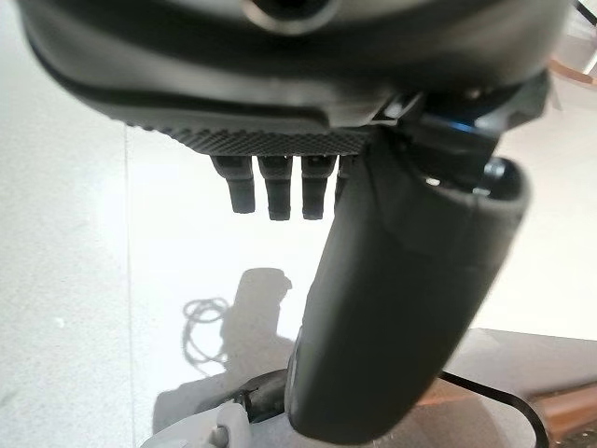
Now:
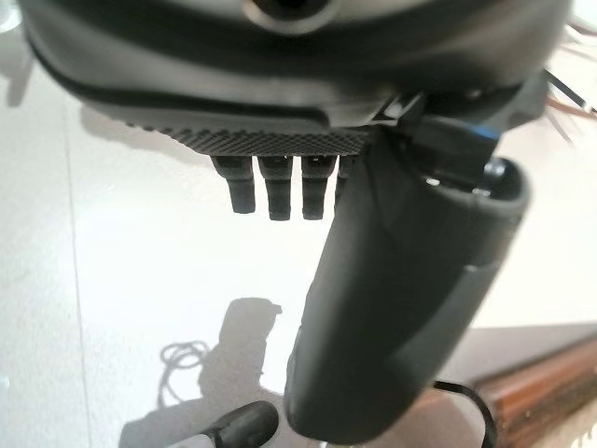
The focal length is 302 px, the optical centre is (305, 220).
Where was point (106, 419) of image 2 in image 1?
[147, 368]
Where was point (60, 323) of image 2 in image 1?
[111, 273]
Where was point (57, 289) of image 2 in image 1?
[109, 242]
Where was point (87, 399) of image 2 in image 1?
[131, 347]
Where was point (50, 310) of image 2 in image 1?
[103, 260]
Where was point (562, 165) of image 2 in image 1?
out of view
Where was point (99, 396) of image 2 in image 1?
[142, 345]
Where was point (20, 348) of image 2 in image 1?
[74, 292]
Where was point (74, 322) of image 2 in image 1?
[123, 274]
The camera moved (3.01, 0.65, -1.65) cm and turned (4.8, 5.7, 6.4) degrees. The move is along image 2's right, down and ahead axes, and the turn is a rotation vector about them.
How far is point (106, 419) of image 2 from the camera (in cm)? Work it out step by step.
Same point in image 1: (147, 368)
Lens distortion: small
Corrected for the turn = (147, 368) rotated by (-4.8, -5.7, -6.4) degrees = (119, 432)
Disparity in x = 119 - 106 = 13 px
Pixels from centre = 119 - 305 = -186 px
Depth = (focal length · move right - pixels from centre · move ahead) / disparity = (302 · 3.01 - (-186) · (-1.65)) / 13 = (909.02 - 306.9) / 13 = 602.12 / 13 = 46.3 cm
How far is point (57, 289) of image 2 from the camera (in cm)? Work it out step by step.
Same point in image 1: (109, 242)
Lens distortion: small
Corrected for the turn = (109, 242) rotated by (-4.8, -5.7, -6.4) degrees = (66, 296)
Disparity in x = 66 - 57 = 9 px, too small to triangulate
Depth by eye ≈ 53.1 cm
